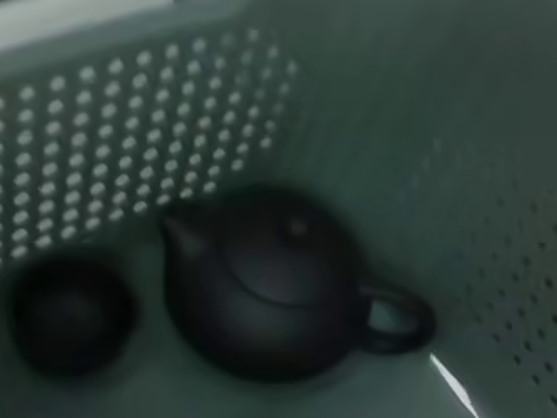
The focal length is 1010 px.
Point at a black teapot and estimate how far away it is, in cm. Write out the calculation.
Position in the image: (272, 292)
Edges: (272, 187), (315, 374)
Size in the image = √((315 − 272)² + (374 − 187)²) = 192 px
Real size ≈ 7.4 cm
Depth = focal length × real size ÷ size in the image = 1010 × 7.4 ÷ 192 = 38.9 cm
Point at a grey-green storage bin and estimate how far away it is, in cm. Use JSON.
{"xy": [454, 49], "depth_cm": 35.2}
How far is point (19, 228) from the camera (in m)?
0.36
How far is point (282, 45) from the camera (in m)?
0.36
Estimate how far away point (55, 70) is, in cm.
31.3
